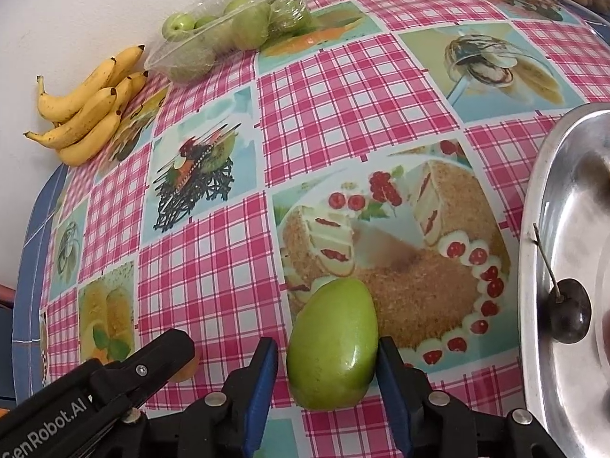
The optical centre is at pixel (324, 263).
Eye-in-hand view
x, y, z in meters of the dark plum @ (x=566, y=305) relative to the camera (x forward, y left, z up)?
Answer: (0.086, -0.099, -0.014)
